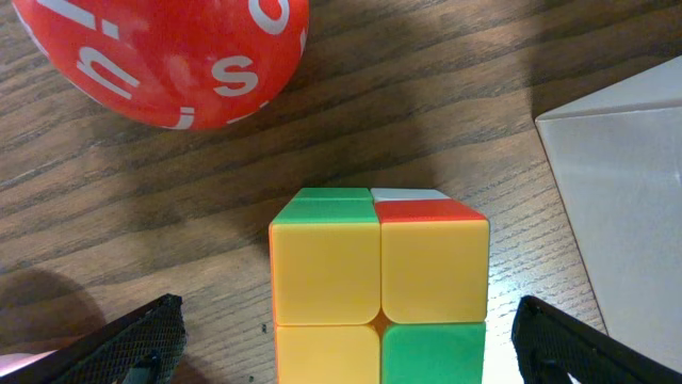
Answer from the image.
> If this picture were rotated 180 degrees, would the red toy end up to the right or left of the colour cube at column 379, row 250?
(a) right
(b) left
a
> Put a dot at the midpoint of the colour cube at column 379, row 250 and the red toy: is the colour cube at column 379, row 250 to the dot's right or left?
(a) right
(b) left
a
